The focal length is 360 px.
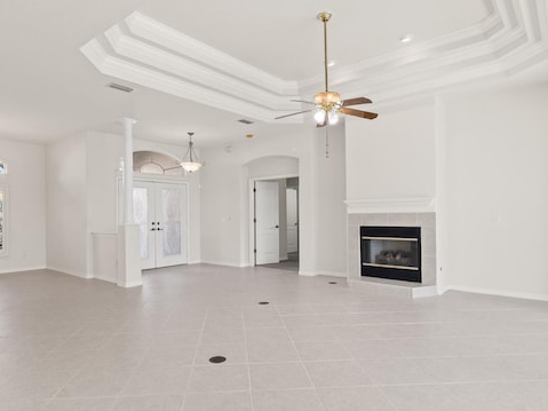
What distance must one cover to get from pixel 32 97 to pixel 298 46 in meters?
3.82

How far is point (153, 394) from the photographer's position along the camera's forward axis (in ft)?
8.23

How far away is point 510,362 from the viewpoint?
3.13 m

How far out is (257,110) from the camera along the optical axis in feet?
20.3

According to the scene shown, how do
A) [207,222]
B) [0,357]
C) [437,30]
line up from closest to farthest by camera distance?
[0,357] → [437,30] → [207,222]

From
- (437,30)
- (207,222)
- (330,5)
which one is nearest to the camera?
(330,5)

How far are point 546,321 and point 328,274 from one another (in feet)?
11.6

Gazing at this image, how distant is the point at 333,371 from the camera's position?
292cm

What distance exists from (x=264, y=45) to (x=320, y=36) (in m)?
0.68

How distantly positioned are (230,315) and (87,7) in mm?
3516

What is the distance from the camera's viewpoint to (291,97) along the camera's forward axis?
616 cm

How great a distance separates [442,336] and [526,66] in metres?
3.35

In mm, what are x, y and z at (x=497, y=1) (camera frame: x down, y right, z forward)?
(-1926, 2098, 3602)

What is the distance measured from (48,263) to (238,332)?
6522 millimetres

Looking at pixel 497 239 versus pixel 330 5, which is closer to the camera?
pixel 330 5

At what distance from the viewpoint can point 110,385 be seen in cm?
263

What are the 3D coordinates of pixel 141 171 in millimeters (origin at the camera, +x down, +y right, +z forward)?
(-796, -3100, 8255)

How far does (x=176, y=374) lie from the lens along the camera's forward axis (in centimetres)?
282

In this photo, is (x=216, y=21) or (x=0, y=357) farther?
(x=216, y=21)

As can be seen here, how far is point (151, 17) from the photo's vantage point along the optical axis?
149 inches

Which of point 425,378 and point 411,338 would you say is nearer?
point 425,378

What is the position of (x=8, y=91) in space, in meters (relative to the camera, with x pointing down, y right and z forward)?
(-1.55, -3.60, 4.70)

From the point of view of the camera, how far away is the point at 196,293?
5657mm
